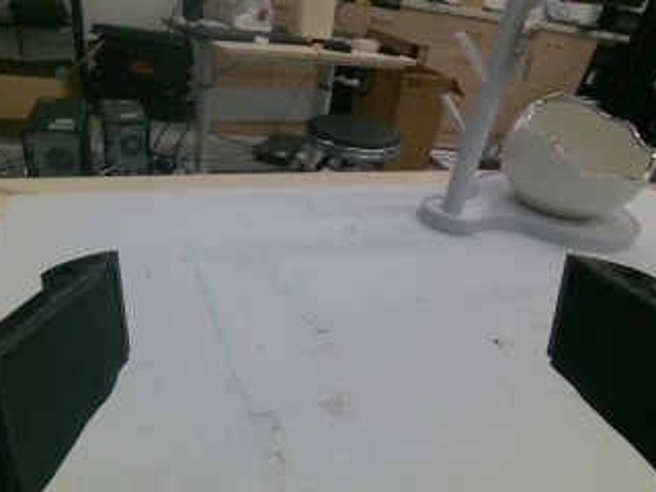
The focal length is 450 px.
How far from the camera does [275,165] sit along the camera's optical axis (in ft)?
7.60

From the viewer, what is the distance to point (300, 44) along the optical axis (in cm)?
155.1

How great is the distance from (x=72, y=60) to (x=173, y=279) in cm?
254.5

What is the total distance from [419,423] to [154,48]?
2.73 m

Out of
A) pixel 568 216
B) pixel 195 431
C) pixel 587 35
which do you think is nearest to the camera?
pixel 195 431

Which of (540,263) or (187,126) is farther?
(187,126)

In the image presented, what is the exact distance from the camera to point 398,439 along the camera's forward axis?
216 mm

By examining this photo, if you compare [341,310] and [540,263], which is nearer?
[341,310]

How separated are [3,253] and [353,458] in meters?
0.26

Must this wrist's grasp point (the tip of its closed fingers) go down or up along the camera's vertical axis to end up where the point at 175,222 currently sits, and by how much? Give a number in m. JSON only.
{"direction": "up", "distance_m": 0.027}

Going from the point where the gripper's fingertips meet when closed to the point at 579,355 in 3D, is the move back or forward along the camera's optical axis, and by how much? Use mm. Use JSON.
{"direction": "back", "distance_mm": 24}

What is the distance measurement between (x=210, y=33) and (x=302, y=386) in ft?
4.73

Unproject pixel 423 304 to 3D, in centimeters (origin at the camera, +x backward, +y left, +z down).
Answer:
(-31.7, -6.6, 4.1)

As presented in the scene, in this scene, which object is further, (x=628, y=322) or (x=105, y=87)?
(x=105, y=87)

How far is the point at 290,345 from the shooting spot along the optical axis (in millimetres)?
257

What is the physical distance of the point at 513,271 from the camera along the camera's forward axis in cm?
38.2

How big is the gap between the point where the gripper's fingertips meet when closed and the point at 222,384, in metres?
0.14

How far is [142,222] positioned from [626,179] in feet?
1.40

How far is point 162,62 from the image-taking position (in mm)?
2502

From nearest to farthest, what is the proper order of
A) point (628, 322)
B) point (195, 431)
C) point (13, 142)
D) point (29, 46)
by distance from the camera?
point (628, 322)
point (195, 431)
point (13, 142)
point (29, 46)

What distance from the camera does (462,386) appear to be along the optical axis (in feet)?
0.83

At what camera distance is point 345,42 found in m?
1.68

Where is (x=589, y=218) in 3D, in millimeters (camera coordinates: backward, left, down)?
(-480, -269, -29)

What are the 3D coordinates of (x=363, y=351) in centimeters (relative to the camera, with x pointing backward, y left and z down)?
(-26.4, -2.0, 6.2)

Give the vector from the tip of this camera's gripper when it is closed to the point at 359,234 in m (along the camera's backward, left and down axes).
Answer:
(-0.278, -0.026, -0.017)

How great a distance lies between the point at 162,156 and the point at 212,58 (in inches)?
23.46

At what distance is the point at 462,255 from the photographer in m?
0.39
